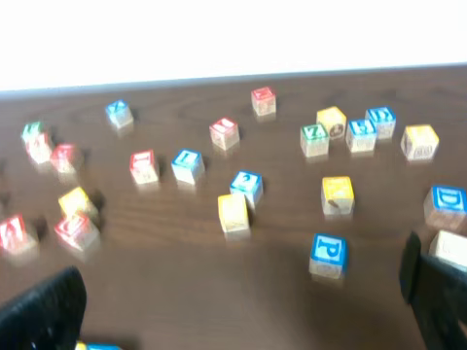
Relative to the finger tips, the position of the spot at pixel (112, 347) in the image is lower.
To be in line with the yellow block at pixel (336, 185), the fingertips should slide 4.3 inches to the right.
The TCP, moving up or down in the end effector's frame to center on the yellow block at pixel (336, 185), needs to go 3.4 inches down.
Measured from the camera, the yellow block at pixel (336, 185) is 13.8 inches away.
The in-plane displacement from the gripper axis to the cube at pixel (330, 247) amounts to 3.5 inches to the right and 4.7 inches down.
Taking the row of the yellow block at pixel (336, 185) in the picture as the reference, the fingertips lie below it.
